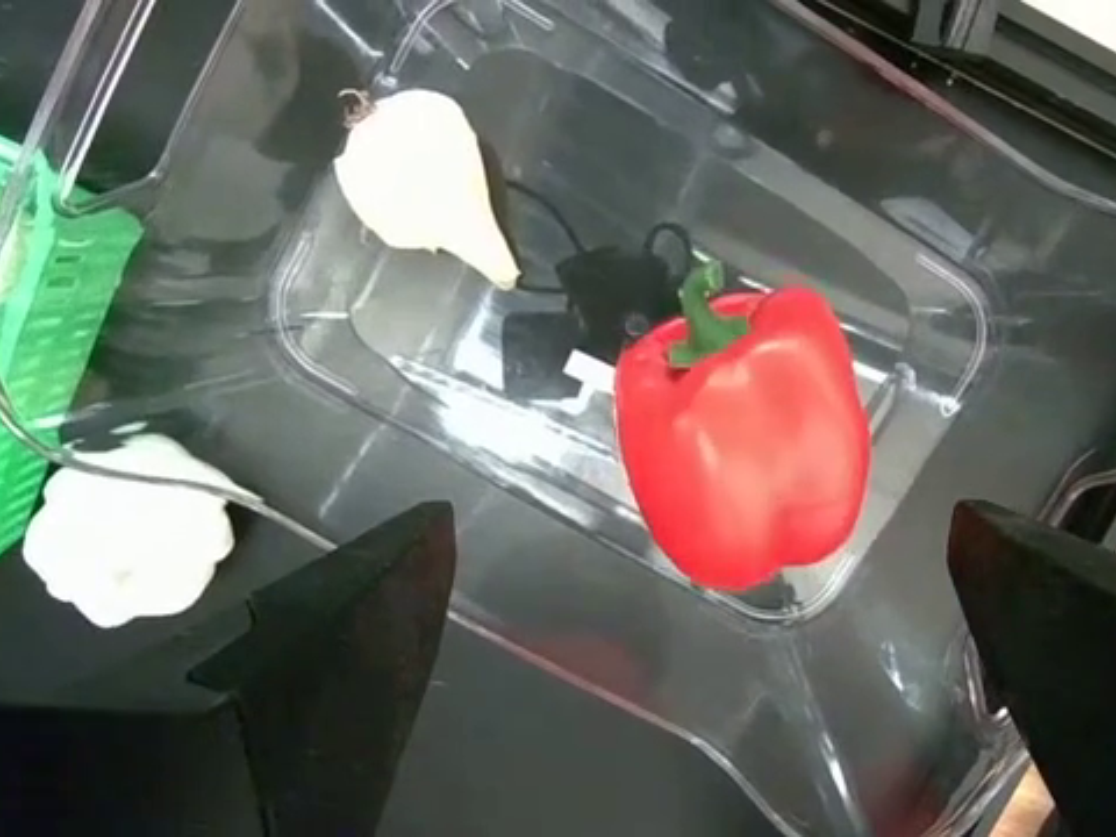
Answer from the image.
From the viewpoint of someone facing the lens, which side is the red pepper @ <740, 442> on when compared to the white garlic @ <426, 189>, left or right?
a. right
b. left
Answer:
b
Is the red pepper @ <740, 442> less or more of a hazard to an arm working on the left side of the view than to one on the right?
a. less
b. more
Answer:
a
